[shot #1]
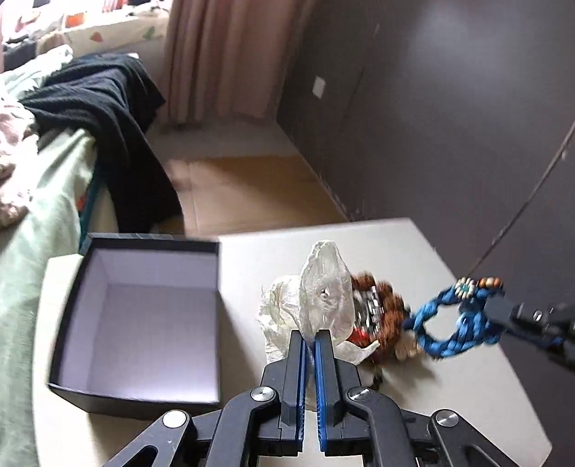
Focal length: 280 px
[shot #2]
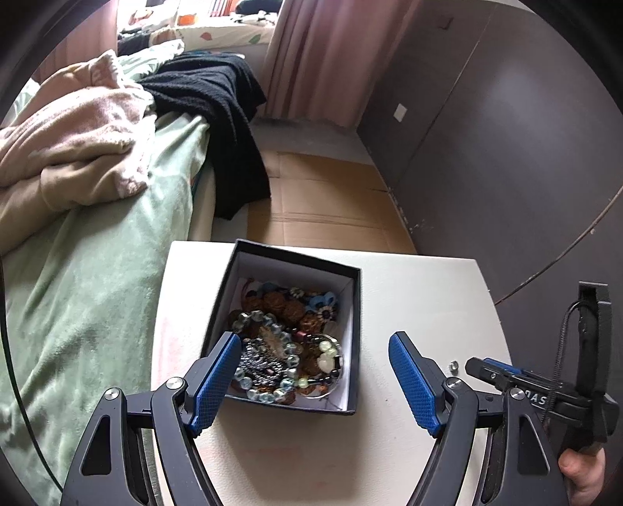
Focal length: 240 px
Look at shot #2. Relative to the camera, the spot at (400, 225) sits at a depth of 102.8 cm.
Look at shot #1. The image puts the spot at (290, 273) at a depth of 26.3 cm.
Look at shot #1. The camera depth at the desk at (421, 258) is 31.3 cm.
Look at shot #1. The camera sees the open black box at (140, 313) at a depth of 19.8 cm.
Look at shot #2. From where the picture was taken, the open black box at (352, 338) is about 17.1 cm away.
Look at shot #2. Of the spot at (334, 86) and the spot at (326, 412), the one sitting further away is the spot at (334, 86).
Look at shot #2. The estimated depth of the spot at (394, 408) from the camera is 19.2 cm.
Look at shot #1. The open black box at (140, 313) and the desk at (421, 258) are 30.4 cm apart.
